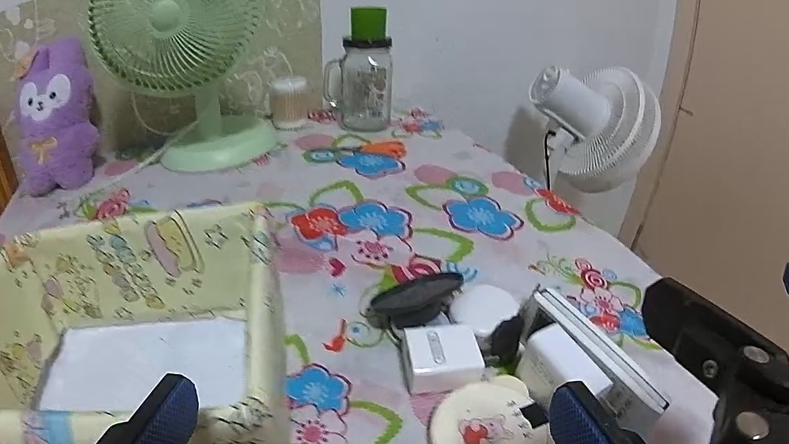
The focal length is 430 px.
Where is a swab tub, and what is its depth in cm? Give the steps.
Position in the image: (291, 102)
Edges: (268, 106), (311, 99)
Size in the image = sqrt((311 - 268)**2 + (106 - 99)**2) = 44 px
Actual size ~ 6.6 cm
Depth = focal length * actual size / size in the image = 430 * 6.6 / 44 = 64.5 cm
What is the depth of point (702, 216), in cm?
98.4
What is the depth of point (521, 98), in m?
0.88
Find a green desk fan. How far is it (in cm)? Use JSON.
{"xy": [180, 43], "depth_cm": 37.9}
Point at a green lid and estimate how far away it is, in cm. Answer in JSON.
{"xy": [369, 25], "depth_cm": 52.8}
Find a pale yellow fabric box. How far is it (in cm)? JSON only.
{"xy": [123, 315], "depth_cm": 27.3}
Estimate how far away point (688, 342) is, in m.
0.08
